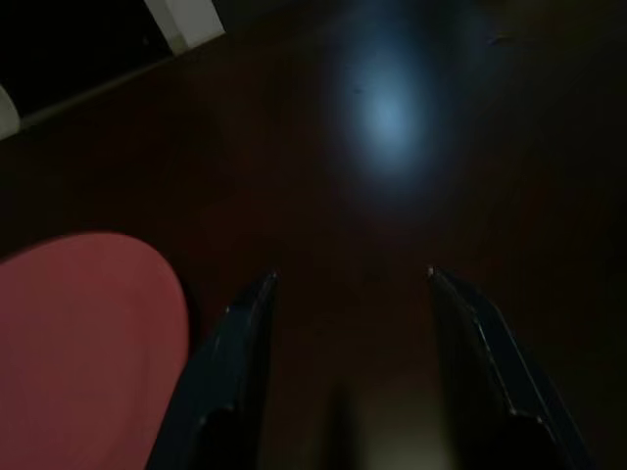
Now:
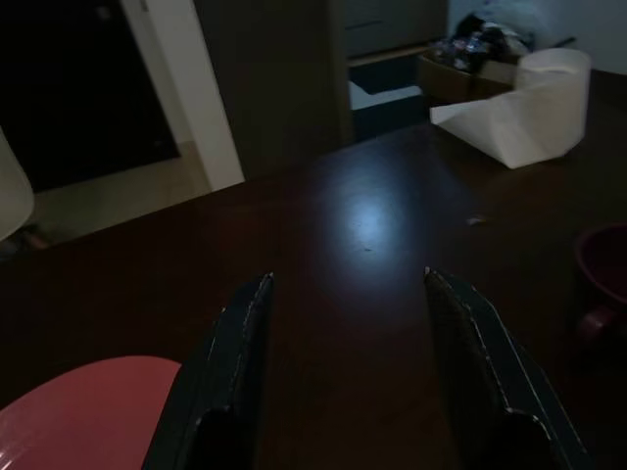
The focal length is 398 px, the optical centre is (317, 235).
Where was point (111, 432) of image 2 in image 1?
[36, 317]
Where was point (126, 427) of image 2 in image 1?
[52, 310]
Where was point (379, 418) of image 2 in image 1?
[343, 268]
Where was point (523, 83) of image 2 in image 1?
out of view
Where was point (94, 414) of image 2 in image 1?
[18, 301]
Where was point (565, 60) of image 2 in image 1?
out of view
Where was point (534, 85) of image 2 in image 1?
out of view
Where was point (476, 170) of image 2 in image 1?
out of view
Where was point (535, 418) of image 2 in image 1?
on the gripper
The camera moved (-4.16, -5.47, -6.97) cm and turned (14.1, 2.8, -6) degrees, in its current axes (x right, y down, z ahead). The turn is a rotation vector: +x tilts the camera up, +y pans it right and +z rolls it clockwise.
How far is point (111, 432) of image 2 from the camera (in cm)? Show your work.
Match in image 1: (36, 317)
Lens distortion: small
With the camera's turn undone = (36, 317) rotated by (-14.1, -2.8, 6) degrees = (-32, 396)
Disparity in x = -32 - 111 = -143 px
Pixels from centre = -32 - 317 = -349 px
Depth = (focal length × move right - pixels from centre × move ahead) / disparity = (398 × (-4.16) - (-349) × (-6.97)) / (-143) = (-1655.68 - 2432.53) / (-143) = -4088.21 / (-143) = 28.6 cm
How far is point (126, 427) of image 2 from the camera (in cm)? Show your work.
Match in image 1: (52, 310)
Lens distortion: small
With the camera's turn undone = (52, 310) rotated by (-14.1, -2.8, 6) degrees = (-11, 390)
Disparity in x = -11 - 126 = -137 px
Pixels from centre = -11 - 317 = -328 px
Depth = (focal length × move right - pixels from centre × move ahead) / disparity = (398 × (-4.16) - (-328) × (-6.97)) / (-137) = (-1655.68 - 2286.16) / (-137) = -3941.84 / (-137) = 28.8 cm
